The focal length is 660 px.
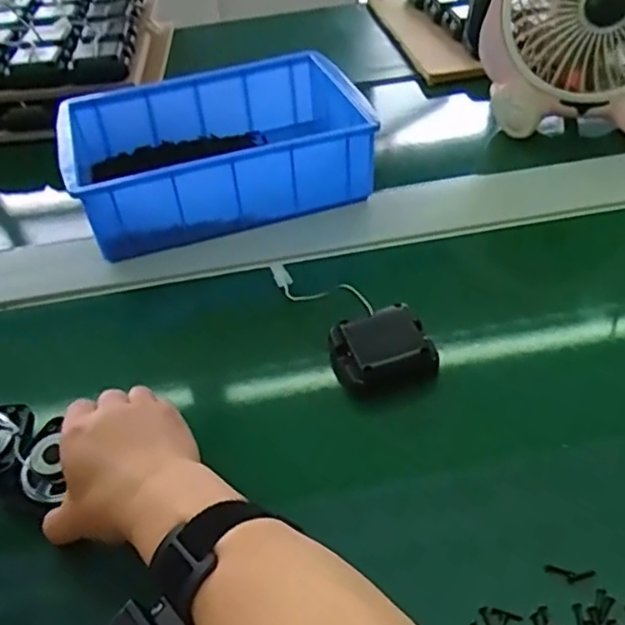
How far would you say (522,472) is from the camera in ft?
1.46

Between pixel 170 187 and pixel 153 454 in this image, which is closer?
pixel 153 454

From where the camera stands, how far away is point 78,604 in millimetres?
388

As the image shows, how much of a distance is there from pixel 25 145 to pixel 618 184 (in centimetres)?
73.1

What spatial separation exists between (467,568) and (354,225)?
14.81 inches

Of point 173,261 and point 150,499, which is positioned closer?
point 150,499

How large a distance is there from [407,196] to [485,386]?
256mm

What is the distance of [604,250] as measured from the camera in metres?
0.85

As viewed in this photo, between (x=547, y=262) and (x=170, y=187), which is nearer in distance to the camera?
(x=170, y=187)

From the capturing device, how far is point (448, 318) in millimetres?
835

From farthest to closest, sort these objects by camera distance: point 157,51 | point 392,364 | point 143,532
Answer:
1. point 157,51
2. point 392,364
3. point 143,532

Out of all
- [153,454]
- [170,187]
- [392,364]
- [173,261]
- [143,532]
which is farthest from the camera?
[173,261]

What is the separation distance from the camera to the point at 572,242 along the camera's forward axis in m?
0.84

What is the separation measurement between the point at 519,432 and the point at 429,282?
0.35 metres

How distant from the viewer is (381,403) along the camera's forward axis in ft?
1.63

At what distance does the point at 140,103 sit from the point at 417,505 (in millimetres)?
526

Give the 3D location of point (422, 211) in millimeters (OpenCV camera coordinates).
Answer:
(116, -107, 695)

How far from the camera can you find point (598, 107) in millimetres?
720

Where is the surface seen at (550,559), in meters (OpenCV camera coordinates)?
(0.141, 0.146, 0.388)

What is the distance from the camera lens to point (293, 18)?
1138 mm

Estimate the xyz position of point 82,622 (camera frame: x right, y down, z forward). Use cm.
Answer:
(-13.4, 18.1, 38.4)

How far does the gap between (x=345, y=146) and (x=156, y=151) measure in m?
0.25

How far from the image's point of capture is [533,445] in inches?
18.51
